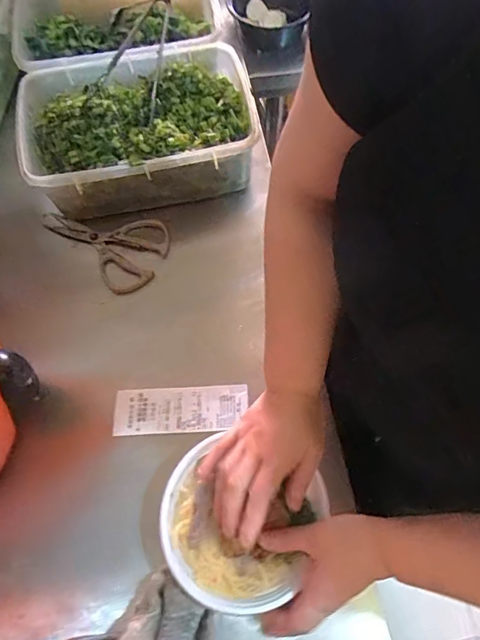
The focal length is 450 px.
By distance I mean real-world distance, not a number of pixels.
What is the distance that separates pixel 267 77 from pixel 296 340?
23.79 inches

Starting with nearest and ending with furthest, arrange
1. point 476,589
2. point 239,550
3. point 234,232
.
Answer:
point 476,589 < point 239,550 < point 234,232

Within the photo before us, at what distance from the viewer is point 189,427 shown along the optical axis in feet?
1.76

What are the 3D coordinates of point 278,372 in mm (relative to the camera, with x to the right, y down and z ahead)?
(39, 53, 456)

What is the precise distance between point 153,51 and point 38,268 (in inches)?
13.81

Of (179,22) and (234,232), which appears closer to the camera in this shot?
(234,232)

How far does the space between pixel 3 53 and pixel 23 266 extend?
1.123 feet

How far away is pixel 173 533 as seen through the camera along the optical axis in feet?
1.49

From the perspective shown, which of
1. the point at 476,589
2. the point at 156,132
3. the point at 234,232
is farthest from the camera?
the point at 234,232

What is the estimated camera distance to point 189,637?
42.6 cm

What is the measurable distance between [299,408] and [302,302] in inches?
4.11

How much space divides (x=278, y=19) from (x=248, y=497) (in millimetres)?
903

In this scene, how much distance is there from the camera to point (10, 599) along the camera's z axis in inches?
18.75

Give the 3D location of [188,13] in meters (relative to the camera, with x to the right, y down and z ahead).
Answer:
(-0.087, -0.519, 0.765)

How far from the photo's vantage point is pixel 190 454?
0.48 m

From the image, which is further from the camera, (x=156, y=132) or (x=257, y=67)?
(x=257, y=67)

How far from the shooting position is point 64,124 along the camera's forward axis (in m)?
0.60

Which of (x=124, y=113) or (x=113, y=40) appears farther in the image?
(x=113, y=40)

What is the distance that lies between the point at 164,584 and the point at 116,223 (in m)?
0.46

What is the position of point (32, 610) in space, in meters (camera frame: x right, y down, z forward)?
(-0.206, 0.289, 0.473)

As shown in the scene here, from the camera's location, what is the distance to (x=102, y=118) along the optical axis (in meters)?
0.60

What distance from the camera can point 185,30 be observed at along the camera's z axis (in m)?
0.78

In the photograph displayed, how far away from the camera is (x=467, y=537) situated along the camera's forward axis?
352 millimetres
